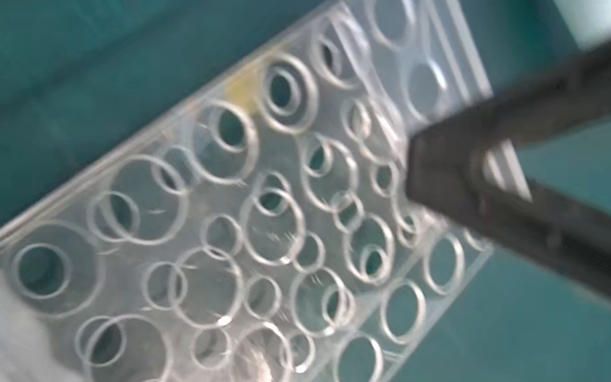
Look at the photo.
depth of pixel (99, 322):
99 mm.
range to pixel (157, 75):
116 mm.
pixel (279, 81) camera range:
136 mm.
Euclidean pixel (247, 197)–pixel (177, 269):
27 mm.
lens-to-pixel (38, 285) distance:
94 mm.
